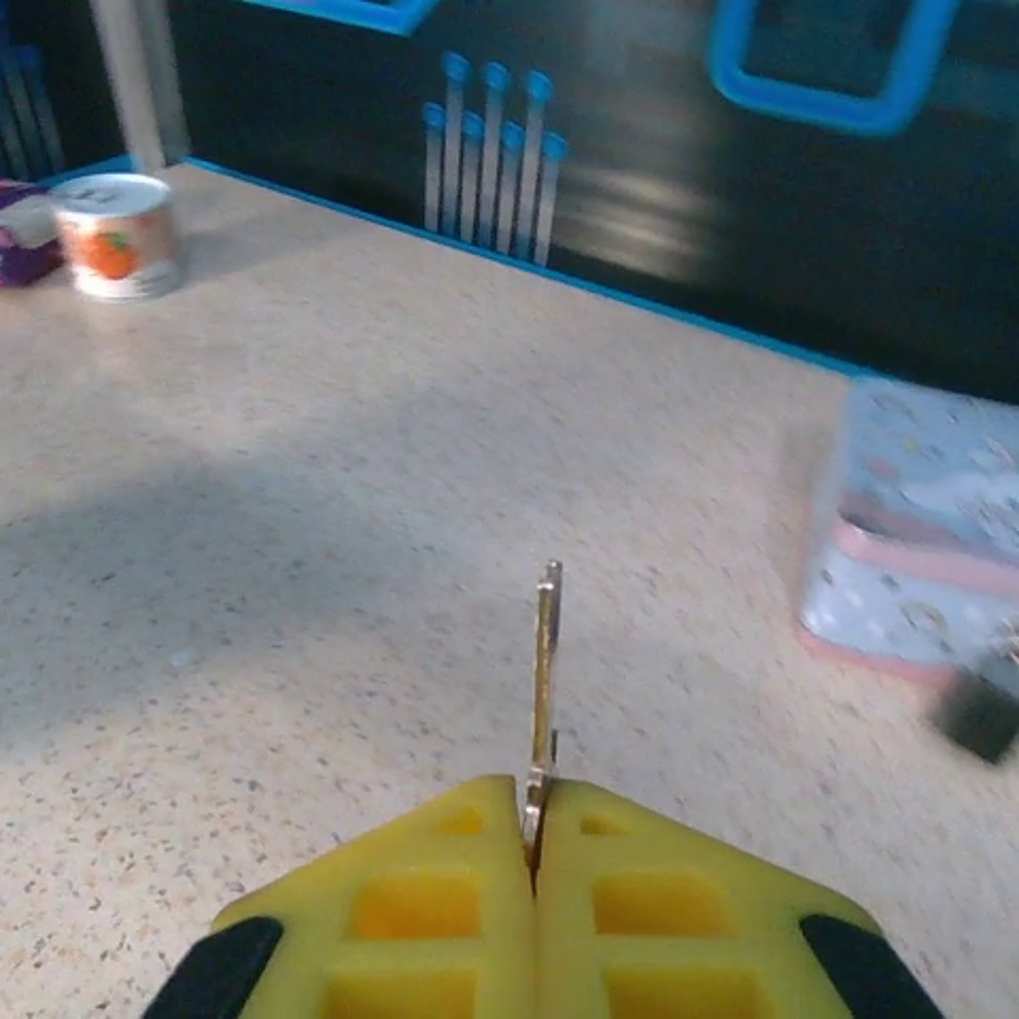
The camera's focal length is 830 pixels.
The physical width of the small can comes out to 7.3 cm.
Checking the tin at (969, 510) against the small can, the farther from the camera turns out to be the small can.
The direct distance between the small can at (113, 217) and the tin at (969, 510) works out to 52.5 cm.
